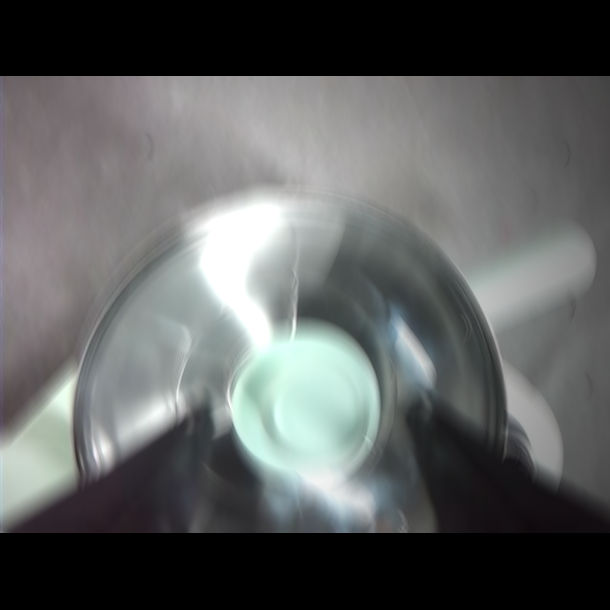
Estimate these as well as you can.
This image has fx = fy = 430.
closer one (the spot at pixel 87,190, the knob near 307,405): The knob near 307,405.
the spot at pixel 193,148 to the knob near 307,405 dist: 0.258 m.
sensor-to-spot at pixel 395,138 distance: 0.336 m.
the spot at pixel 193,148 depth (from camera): 0.317 m.
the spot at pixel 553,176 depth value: 0.349 m.
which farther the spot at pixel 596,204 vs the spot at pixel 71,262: The spot at pixel 596,204.
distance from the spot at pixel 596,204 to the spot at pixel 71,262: 0.400 m.
